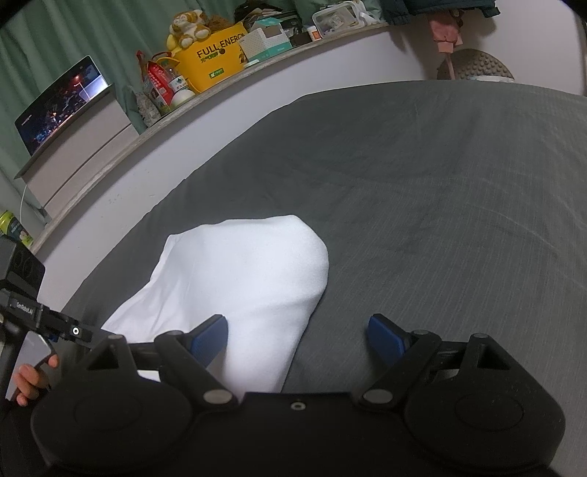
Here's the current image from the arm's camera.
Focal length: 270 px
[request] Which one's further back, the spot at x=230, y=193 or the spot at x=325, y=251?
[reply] the spot at x=230, y=193
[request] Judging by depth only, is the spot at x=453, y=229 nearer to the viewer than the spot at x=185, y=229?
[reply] yep
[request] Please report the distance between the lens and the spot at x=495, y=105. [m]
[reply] 0.299 meters
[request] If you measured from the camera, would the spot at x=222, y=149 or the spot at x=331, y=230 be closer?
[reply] the spot at x=331, y=230
